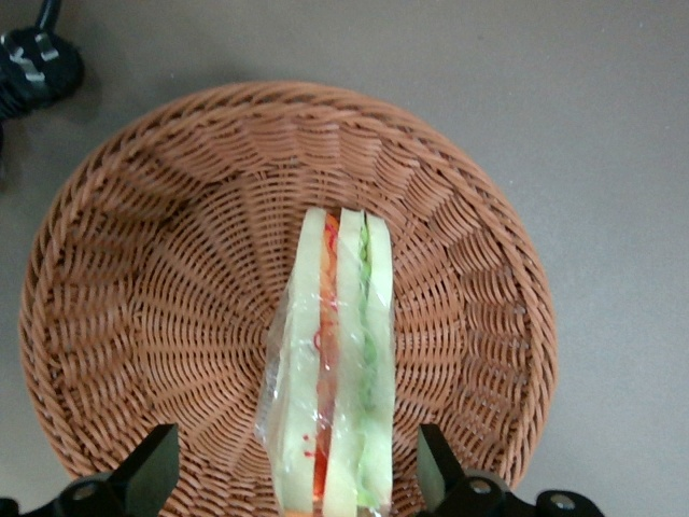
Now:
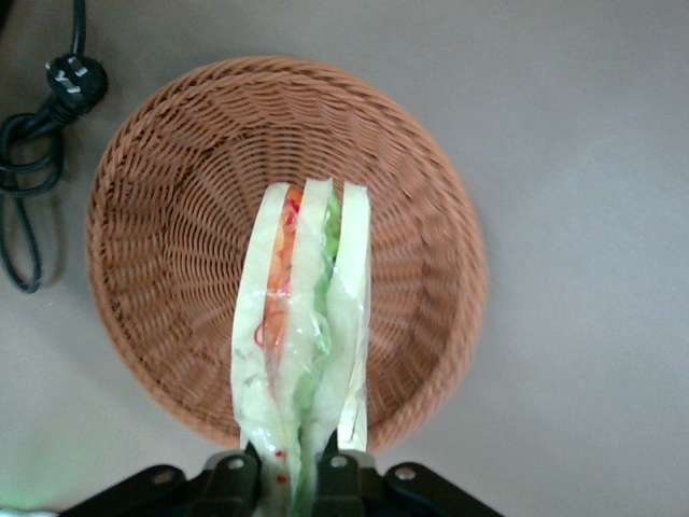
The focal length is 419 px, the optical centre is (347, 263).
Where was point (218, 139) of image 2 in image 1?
[230, 172]
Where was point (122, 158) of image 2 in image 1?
[101, 183]
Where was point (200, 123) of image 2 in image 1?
[215, 151]
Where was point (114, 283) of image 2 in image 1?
[58, 343]
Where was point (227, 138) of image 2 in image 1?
[243, 173]
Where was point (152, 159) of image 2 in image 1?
[140, 188]
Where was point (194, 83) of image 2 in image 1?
[224, 103]
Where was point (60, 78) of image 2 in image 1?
[18, 58]
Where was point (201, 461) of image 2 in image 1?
out of view
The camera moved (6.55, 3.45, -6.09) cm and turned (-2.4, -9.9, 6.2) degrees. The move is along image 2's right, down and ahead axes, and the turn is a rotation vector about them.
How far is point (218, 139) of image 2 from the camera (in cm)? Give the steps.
In image 1: (230, 172)
Lens distortion: small
Corrected for the turn = (230, 172) rotated by (2.4, 9.9, -6.2) degrees = (295, 166)
Disparity in x = 295 − 218 = 77 px
Pixels from centre = 295 − 347 = -52 px
Depth = (focal length × move right − pixels from centre × move ahead) ÷ disparity = (419 × 6.55 − (-52) × (-6.09)) ÷ 77 = (2744.45 − 316.68) ÷ 77 = 2427.77 ÷ 77 = 31.5 cm
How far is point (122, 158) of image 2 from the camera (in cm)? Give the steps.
In image 1: (101, 183)
Lens distortion: small
Corrected for the turn = (101, 183) rotated by (2.4, 9.9, -6.2) degrees = (181, 193)
Disparity in x = 181 − 122 = 59 px
Pixels from centre = 181 − 347 = -166 px
Depth = (focal length × move right − pixels from centre × move ahead) ÷ disparity = (419 × 6.55 − (-166) × (-6.09)) ÷ 59 = (2744.45 − 1010.94) ÷ 59 = 1733.51 ÷ 59 = 29.4 cm
